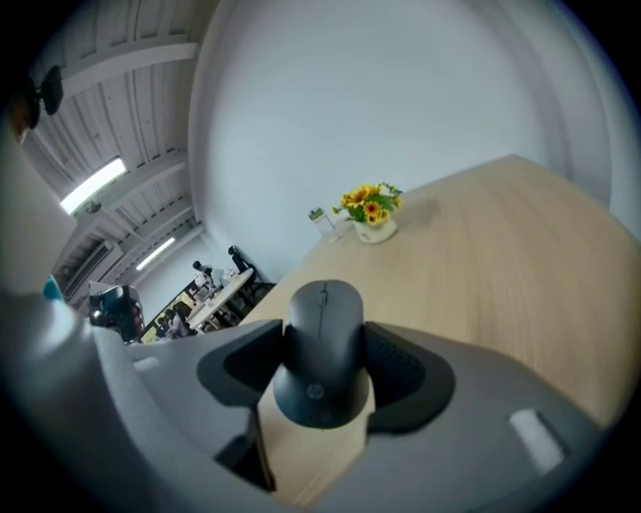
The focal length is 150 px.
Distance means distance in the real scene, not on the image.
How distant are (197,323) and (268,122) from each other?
1810 mm

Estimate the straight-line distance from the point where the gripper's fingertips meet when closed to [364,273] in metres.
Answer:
0.274

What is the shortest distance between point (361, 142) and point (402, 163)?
0.223 meters

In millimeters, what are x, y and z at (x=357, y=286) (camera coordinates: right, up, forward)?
(79, -78, 333)

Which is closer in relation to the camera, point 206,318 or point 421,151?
point 421,151

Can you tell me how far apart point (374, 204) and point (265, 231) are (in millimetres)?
1619

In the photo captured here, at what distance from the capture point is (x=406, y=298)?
225mm

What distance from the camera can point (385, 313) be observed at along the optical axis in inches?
8.97

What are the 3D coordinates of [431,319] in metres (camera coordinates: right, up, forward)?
(0.148, -0.092, 0.170)

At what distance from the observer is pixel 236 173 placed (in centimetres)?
135.3

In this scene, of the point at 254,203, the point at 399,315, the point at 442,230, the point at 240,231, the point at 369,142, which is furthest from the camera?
the point at 240,231

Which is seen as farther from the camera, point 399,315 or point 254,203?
point 254,203

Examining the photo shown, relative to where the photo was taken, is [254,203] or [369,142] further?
[254,203]

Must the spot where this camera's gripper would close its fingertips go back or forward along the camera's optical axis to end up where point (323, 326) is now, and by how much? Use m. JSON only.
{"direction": "back", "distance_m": 0.023}

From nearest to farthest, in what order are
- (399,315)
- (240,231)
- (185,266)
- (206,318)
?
(399,315) → (206,318) → (240,231) → (185,266)

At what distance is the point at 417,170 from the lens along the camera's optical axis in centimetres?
57.0

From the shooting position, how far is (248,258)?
2739 mm

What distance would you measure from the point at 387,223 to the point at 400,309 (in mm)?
259

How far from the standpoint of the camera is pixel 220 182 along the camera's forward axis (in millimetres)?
1637

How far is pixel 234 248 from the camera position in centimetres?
295.5

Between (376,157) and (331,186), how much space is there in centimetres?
33.5

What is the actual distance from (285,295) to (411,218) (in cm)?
48.9

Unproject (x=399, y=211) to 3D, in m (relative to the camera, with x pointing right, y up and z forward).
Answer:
(0.287, 0.149, 0.520)

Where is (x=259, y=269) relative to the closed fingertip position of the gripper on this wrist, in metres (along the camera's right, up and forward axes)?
(-1.197, -0.278, 2.671)

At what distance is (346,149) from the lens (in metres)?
0.697

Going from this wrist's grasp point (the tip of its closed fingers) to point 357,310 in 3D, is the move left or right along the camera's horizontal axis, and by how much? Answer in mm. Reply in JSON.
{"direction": "right", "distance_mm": 30}

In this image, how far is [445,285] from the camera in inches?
7.62
